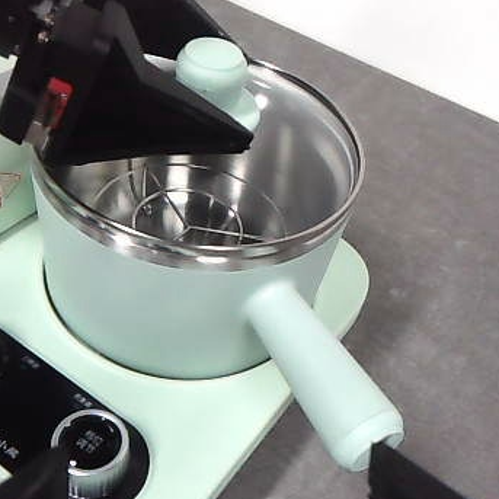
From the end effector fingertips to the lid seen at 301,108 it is 25.5 centimetres.
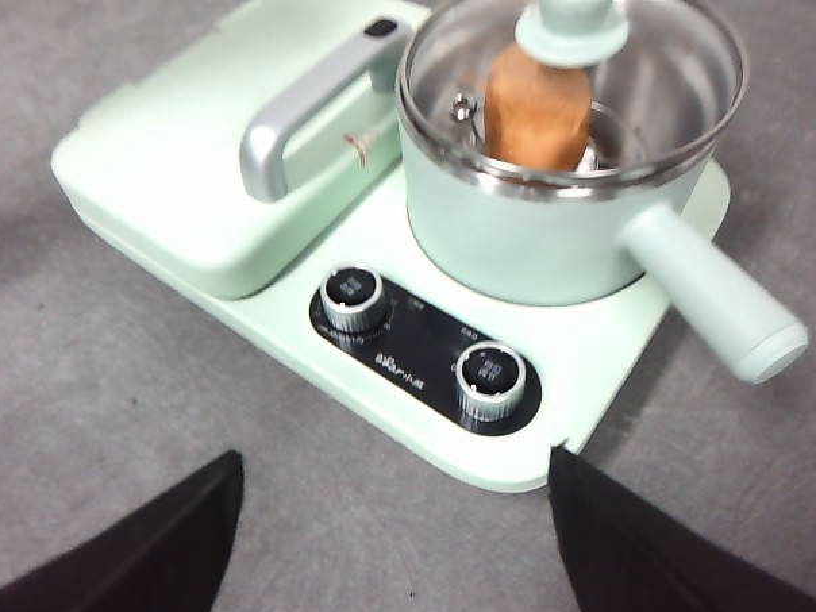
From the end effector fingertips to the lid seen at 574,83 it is 23.7 centimetres.
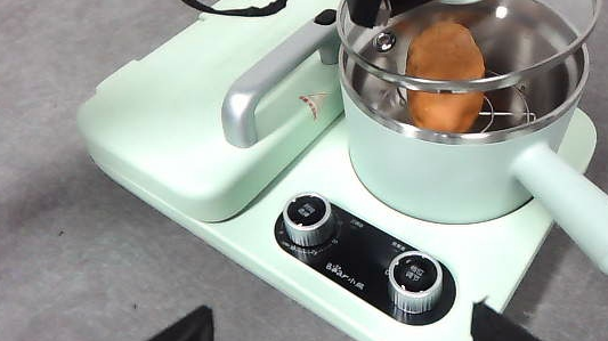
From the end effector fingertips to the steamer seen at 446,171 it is 20.9 centimetres.
